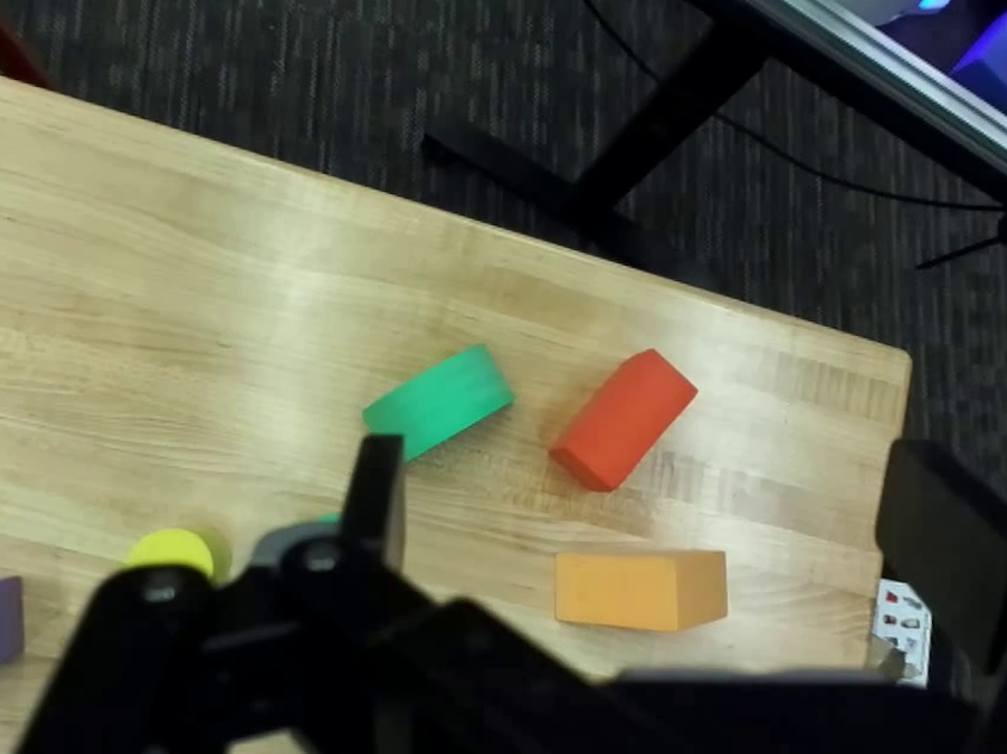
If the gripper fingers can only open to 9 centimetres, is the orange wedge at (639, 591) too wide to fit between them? No
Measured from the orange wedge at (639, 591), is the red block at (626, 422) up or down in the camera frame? Up
